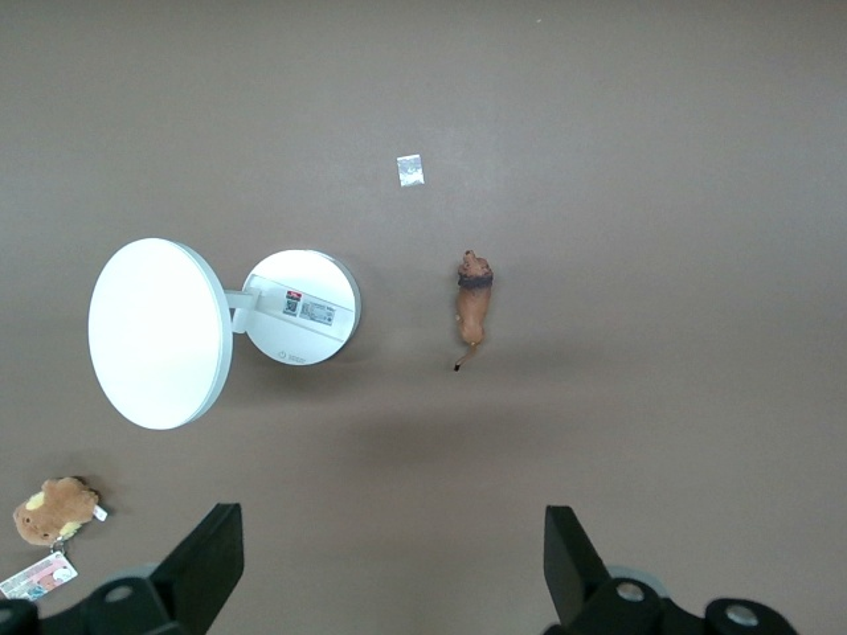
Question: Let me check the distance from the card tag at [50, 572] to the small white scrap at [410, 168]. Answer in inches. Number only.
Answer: 24.0

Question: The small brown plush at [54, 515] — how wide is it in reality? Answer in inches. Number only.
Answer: 2.2

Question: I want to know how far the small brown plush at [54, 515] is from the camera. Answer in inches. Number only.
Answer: 21.4

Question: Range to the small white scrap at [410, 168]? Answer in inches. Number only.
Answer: 20.7

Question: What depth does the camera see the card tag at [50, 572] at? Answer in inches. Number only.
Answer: 23.0

